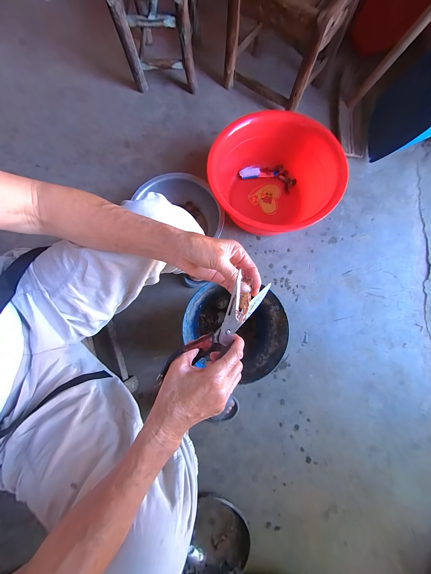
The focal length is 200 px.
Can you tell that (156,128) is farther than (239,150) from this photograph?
Yes

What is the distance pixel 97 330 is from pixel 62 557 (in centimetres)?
32.7

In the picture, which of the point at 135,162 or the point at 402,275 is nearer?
the point at 402,275

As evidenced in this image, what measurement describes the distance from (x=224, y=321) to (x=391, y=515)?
0.872 metres

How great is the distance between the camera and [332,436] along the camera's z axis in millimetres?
655

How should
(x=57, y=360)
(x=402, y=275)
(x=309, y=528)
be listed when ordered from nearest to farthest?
(x=57, y=360)
(x=309, y=528)
(x=402, y=275)

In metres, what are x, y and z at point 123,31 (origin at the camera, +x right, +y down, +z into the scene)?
(-0.330, -0.912, 0.698)

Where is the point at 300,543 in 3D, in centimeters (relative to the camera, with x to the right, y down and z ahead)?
(25.6, 77.3, 58.7)

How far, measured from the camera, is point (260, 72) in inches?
38.10

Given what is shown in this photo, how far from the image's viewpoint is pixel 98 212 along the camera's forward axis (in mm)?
265

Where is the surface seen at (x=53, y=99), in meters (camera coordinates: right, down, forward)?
(-0.726, -0.842, 0.878)

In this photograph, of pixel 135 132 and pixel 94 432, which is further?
pixel 135 132

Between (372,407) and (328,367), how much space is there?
0.181 m

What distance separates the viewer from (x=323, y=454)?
63.7cm

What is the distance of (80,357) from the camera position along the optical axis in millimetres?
454

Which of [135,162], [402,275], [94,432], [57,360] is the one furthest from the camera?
[135,162]

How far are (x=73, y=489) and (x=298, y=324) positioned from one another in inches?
27.49

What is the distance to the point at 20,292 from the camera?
0.348 m

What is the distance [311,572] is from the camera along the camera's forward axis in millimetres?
570

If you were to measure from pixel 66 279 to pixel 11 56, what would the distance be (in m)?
1.363

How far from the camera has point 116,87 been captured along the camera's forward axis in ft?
2.901

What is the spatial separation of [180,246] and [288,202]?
0.705m

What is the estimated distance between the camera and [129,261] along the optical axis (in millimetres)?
325
